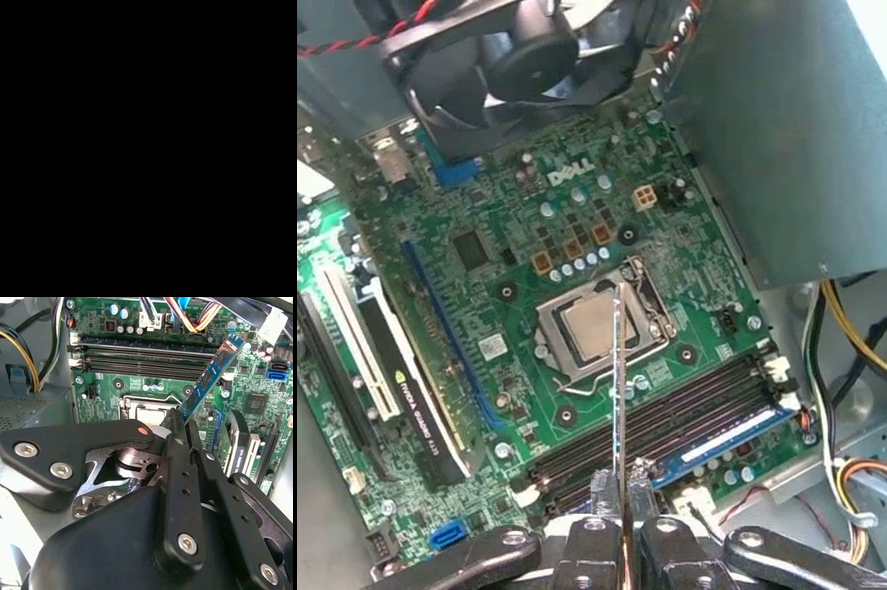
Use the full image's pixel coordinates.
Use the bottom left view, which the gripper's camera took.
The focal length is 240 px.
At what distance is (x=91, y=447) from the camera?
9.2cm

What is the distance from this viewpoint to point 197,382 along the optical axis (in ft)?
0.535

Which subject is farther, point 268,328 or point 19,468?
point 268,328

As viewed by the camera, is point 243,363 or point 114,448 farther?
point 243,363

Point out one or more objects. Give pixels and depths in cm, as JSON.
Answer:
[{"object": "pale sticker", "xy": [273, 325], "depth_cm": 15.0}]

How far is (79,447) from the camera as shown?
89mm

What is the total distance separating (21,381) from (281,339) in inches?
11.18

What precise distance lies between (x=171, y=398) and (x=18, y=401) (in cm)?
15.7

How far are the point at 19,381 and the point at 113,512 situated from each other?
0.275 metres

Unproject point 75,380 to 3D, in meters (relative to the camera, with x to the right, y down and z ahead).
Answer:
(-0.077, -0.069, 0.269)

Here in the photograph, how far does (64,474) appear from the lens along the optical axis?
0.076 metres

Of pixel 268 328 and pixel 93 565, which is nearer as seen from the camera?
pixel 93 565

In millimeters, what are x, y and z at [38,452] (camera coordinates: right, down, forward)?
(-34, 3, 79)

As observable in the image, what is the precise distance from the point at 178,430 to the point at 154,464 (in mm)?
30

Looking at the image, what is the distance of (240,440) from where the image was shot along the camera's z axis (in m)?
0.200

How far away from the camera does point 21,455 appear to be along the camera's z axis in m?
0.075

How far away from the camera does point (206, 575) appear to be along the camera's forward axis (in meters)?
0.066

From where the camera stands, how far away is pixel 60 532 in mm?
64
